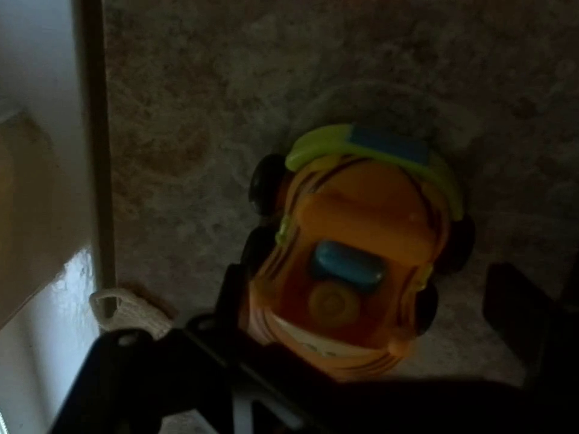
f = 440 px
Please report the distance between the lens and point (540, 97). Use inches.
6.7 inches
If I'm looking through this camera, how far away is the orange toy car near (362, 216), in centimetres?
15.1 centimetres
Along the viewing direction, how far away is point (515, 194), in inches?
7.6 inches
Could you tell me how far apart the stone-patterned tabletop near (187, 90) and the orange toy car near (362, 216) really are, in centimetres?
10.9 centimetres
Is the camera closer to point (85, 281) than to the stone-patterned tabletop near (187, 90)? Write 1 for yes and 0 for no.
0
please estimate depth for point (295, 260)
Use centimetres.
18.1 centimetres
